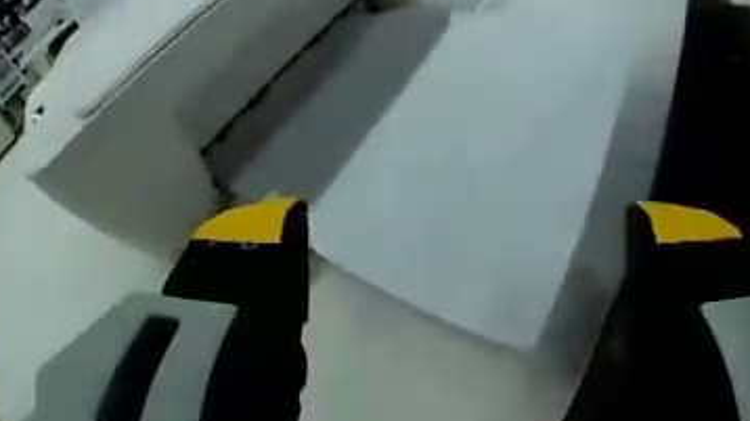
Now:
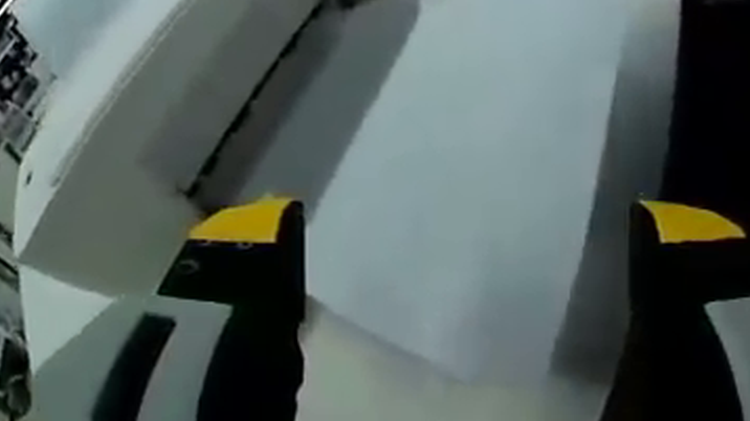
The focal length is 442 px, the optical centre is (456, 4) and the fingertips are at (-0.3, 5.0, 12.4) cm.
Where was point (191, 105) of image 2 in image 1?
[210, 87]
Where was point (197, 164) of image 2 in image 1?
[213, 131]
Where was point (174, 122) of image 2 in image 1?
[192, 99]
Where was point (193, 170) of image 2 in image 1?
[209, 136]
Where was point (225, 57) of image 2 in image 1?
[251, 45]
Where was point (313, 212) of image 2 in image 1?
[320, 197]
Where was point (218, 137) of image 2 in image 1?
[235, 110]
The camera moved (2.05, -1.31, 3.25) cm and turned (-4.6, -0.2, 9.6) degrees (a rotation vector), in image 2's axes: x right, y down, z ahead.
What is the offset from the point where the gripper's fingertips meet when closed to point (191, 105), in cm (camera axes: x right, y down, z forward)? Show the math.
In image 1: (210, 87)
Lens distortion: too large to triangulate
Depth ≈ 26.7 cm
Right of the camera ≈ -18.8 cm
Down from the camera ≈ 7.2 cm
From the fingertips = (right, down, depth) - fingertips = (-18.8, 7.2, 26.7) - (-0.3, 5.0, 12.4) = (-18.5, 2.2, 14.3) cm
Between the fingers? no
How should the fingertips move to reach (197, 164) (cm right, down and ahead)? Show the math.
In image 1: (213, 131)
Lens distortion: too large to triangulate
Depth ≈ 28.2 cm
Right of the camera ≈ -20.0 cm
Down from the camera ≈ 12.3 cm
From the fingertips = (right, down, depth) - fingertips = (-20.0, 12.3, 28.2) - (-0.3, 5.0, 12.4) = (-19.7, 7.3, 15.8) cm
Between the fingers? no
